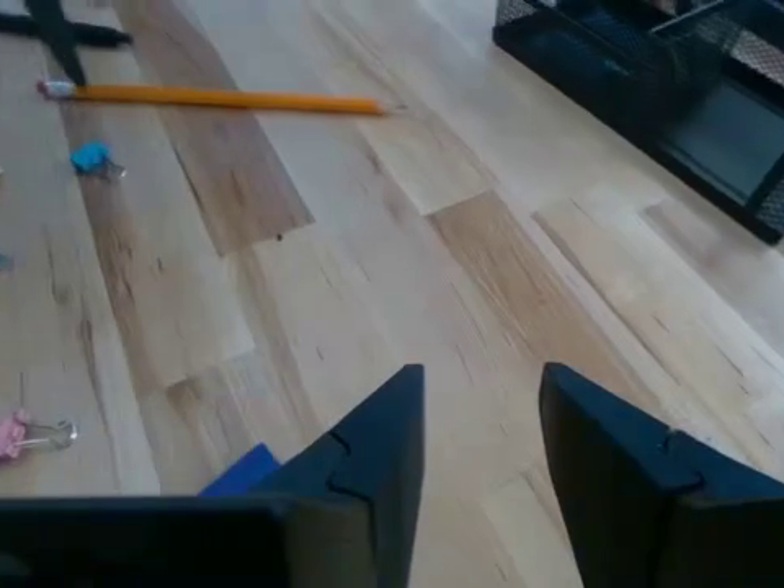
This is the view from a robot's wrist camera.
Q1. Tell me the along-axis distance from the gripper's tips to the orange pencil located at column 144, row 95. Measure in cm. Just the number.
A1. 20.0

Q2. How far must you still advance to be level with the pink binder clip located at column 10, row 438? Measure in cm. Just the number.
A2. 4.9

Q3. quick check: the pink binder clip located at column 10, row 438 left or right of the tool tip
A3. left

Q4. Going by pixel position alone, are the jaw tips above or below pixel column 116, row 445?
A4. above

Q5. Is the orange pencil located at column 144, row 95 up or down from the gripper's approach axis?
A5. up

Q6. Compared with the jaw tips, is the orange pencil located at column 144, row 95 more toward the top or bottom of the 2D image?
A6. top

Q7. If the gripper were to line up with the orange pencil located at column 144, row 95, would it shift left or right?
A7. left

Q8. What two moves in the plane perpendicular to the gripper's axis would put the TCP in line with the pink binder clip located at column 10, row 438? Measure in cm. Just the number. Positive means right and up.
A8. -15.2, -4.9

